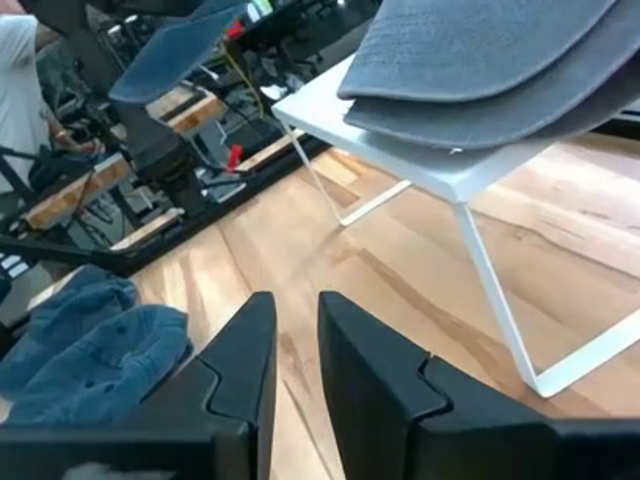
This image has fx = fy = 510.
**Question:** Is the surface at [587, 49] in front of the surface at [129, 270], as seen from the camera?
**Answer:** yes

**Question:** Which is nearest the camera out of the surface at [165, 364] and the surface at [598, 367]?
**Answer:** surface at [598, 367]

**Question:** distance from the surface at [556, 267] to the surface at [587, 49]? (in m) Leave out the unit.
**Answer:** 0.21

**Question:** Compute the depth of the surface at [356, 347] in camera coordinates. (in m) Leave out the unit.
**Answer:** 0.08

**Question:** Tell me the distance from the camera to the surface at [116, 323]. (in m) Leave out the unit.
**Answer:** 0.54

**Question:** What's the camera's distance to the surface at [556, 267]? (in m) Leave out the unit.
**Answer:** 0.39

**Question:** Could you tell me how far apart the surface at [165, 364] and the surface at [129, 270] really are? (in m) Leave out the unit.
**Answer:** 0.35

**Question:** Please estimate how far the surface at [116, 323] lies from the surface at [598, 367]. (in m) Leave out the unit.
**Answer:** 0.44

